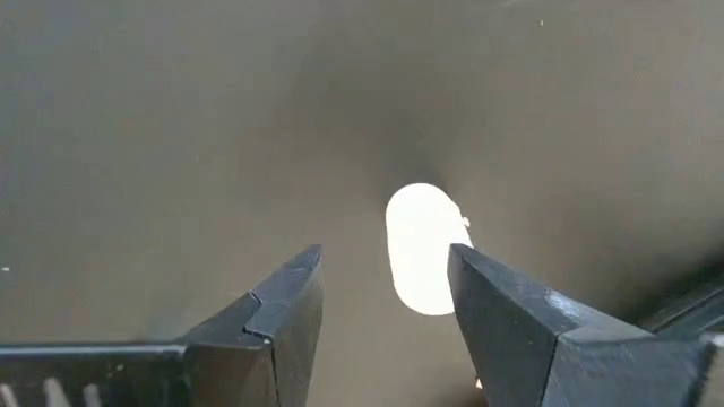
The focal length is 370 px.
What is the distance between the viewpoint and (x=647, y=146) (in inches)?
6.64

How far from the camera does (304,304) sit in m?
0.075

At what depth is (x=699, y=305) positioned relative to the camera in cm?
19.1

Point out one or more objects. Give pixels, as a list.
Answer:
- pale oval blob [421,249]

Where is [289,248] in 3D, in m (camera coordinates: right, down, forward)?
(-0.038, 0.023, 0.193)

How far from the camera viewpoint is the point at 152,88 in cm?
16.7

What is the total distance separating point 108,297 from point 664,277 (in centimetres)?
30.5

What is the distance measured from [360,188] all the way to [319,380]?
126 millimetres

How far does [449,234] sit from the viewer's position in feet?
0.579

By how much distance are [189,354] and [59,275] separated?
0.229m

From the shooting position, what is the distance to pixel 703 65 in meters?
0.156

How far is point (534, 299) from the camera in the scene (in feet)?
0.238

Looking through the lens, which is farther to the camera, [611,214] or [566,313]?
[611,214]

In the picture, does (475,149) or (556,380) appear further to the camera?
(475,149)

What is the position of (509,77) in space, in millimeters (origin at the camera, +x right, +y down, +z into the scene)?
(65, -56, 160)

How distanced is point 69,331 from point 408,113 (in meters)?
0.234

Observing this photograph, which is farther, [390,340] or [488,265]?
[390,340]

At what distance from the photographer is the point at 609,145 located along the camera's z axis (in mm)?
169
